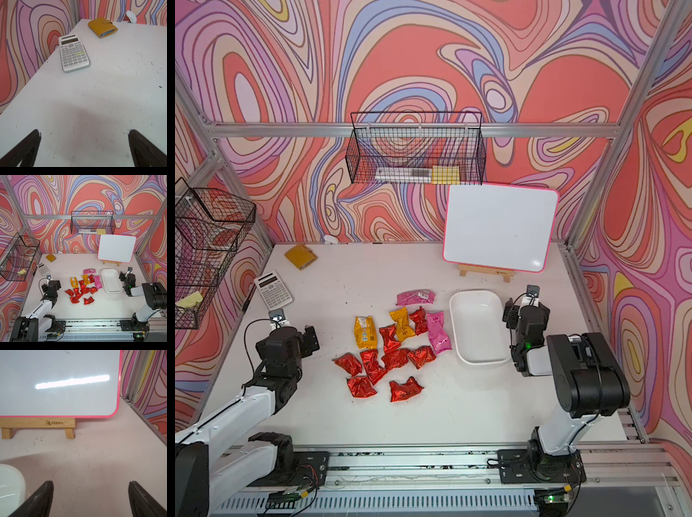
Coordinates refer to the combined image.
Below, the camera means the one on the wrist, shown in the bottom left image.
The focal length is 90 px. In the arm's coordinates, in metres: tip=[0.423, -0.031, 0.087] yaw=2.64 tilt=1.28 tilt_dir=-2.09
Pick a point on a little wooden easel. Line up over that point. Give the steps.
Little wooden easel: at (27, 423)
Spot straight below the gripper: (91, 506)
Gap right in the picture ~ -0.137 m
Gap up in the picture ~ 0.119 m
Picture right, in the arm's axes = (cos(yaw), sin(yaw)) = (cos(2.64), sin(2.64)) = (-0.877, 0.481)
Picture up, in the arm's axes = (-sin(yaw), cos(yaw)) = (-0.481, -0.877)
Move = gap right * picture right + gap up * picture up = -0.137 * (-0.877, 0.481) + 0.119 * (-0.481, -0.877) = (0.063, -0.170) m
Goal = tip + move = (0.423, -0.031) + (0.063, -0.170) = (0.486, -0.201) m
Distance to move = sqrt(0.063**2 + (-0.170)**2) = 0.181 m
Lined up already (within 0.02 m)? 0.181 >= 0.02, so no
